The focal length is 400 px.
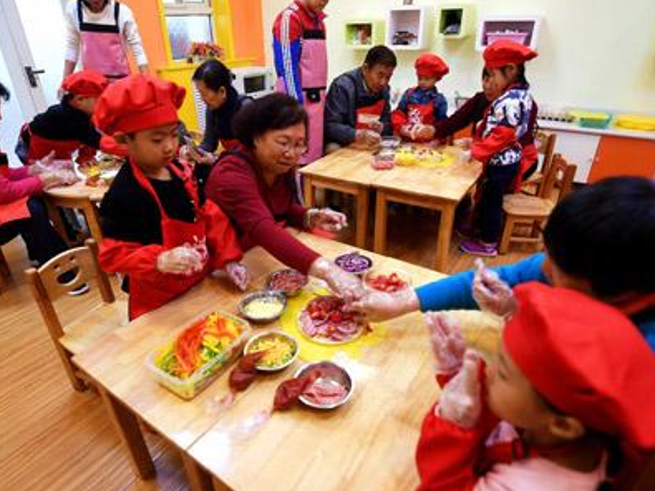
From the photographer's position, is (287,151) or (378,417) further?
(287,151)

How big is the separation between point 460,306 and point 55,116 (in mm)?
3116

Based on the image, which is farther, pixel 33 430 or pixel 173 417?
pixel 33 430

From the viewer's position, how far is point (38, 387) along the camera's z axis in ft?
7.06

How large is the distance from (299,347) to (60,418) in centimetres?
158

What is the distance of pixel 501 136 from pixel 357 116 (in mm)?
1344

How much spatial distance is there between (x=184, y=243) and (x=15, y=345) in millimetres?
1731

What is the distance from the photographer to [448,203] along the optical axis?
248 cm

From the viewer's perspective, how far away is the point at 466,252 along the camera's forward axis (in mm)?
3442

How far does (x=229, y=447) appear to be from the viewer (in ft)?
3.08

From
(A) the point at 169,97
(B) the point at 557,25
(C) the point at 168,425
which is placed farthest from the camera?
(B) the point at 557,25

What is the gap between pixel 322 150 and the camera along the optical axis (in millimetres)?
3874

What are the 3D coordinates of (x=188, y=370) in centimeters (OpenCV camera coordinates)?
(-38, 34, 108)

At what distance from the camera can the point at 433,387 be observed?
1.08m

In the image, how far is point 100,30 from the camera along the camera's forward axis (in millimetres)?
3804

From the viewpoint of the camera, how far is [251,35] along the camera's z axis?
20.7 ft

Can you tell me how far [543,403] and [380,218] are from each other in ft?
7.48

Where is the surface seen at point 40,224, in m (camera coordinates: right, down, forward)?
(-2.02, -0.14, 2.80)

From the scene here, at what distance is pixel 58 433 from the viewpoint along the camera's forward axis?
1901 mm

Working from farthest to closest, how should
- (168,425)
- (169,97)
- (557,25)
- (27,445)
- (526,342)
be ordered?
1. (557,25)
2. (27,445)
3. (169,97)
4. (168,425)
5. (526,342)

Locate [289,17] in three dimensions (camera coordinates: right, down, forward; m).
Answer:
(-0.32, -1.87, 3.35)

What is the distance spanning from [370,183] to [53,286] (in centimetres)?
187
